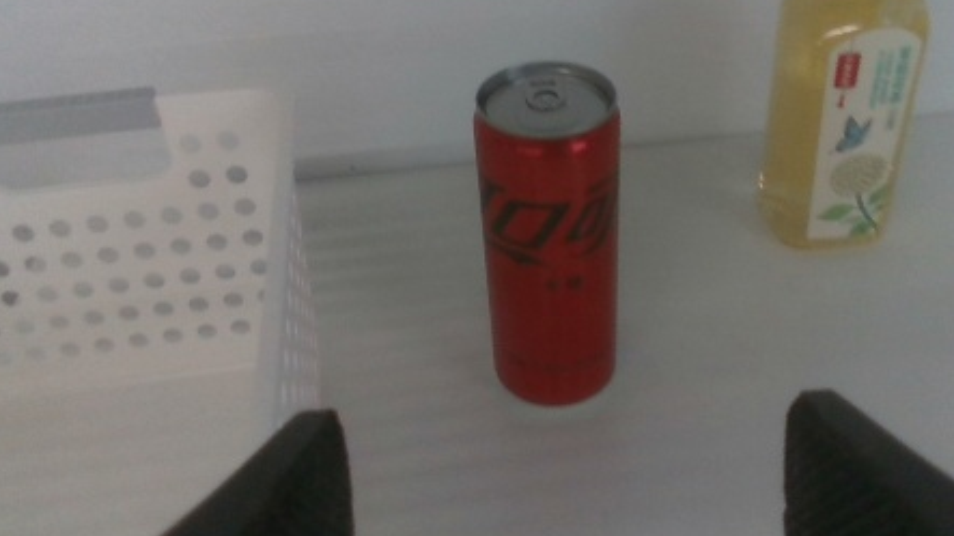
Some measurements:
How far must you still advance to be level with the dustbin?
28.0 cm
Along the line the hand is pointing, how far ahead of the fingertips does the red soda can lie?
23.3 cm
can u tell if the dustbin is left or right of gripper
left
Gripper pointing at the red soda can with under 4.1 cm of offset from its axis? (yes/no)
no
